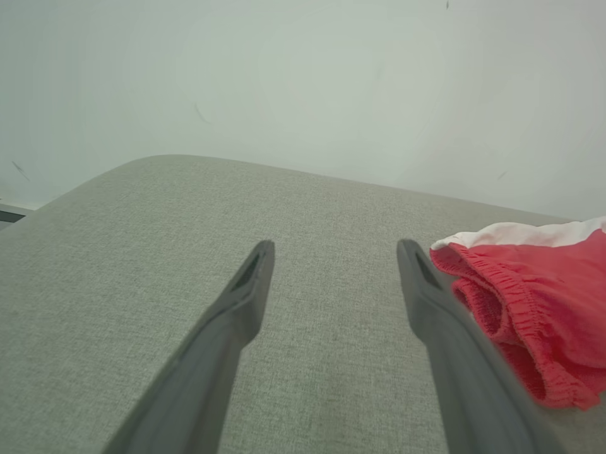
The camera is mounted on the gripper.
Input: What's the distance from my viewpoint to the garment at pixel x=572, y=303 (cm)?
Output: About 16 cm from the camera.
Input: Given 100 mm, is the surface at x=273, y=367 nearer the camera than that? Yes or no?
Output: no
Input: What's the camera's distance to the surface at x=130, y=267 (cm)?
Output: That's 25 cm.
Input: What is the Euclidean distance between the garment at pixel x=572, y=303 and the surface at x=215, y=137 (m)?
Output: ~0.61 m
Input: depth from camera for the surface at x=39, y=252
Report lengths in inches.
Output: About 11 in.
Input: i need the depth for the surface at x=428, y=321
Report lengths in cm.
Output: The surface at x=428, y=321 sits about 8 cm away.
